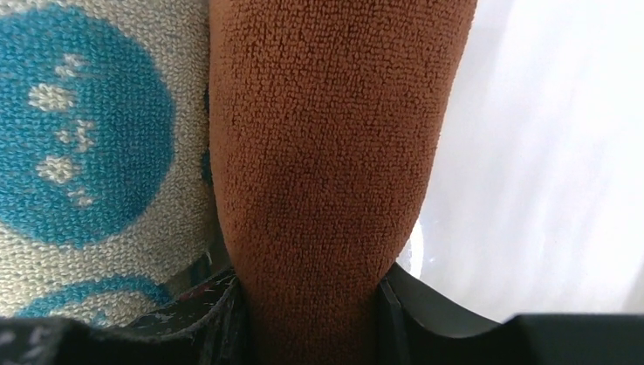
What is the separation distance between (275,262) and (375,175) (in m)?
0.032

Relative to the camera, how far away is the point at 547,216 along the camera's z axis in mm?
157

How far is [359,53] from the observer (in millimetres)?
78

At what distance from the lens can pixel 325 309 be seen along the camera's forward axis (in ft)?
0.309

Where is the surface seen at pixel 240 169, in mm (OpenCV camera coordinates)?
(-19, -3, 87)

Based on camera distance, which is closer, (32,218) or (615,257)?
(32,218)

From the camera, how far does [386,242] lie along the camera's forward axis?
94mm

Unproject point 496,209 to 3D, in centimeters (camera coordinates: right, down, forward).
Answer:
(7.3, 1.1, 15.5)

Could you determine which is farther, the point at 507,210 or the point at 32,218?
the point at 507,210

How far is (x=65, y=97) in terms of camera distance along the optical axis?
7.8 cm

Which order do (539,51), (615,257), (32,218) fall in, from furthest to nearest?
(615,257) > (539,51) > (32,218)

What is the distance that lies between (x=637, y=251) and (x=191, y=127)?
0.189 meters

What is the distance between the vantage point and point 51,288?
0.279ft

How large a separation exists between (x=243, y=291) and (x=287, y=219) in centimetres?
2.4

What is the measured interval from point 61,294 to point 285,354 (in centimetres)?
5.5

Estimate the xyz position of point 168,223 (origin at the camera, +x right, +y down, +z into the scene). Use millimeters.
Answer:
(-41, 11, 101)

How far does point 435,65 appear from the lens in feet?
0.278

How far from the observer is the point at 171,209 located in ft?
0.330

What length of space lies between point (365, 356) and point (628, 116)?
13.9cm

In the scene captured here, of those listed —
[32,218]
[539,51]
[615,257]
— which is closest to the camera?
[32,218]

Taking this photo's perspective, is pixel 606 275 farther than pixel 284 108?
Yes

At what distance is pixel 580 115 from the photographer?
0.477 ft
